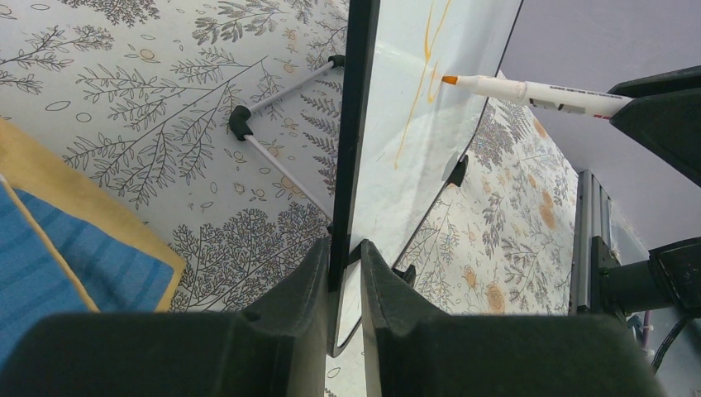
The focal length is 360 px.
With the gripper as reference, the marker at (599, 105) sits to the right.
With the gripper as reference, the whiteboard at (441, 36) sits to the right.
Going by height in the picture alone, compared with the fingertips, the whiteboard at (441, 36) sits higher.
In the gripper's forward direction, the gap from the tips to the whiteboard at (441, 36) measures 4.7 cm.
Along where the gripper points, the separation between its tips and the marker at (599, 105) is 4.5 cm.
